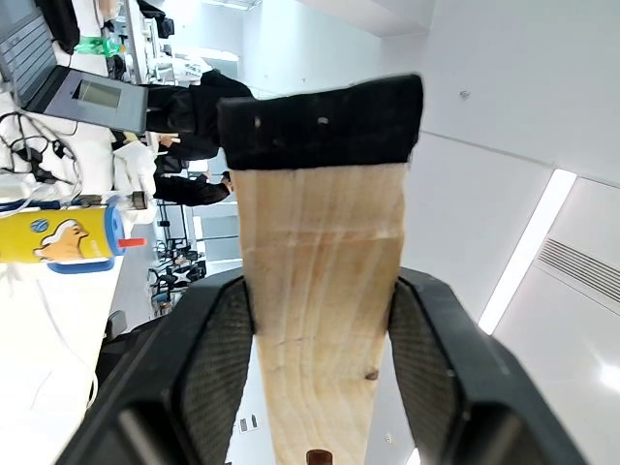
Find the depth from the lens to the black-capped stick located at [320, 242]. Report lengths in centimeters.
7.5 centimeters
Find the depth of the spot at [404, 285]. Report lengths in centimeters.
7.6 centimeters
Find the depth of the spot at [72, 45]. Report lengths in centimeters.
85.3 centimeters
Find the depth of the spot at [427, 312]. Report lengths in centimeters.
6.5 centimeters
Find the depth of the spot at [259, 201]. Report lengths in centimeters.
7.2 centimeters
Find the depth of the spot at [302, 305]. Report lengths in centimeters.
8.4 centimeters
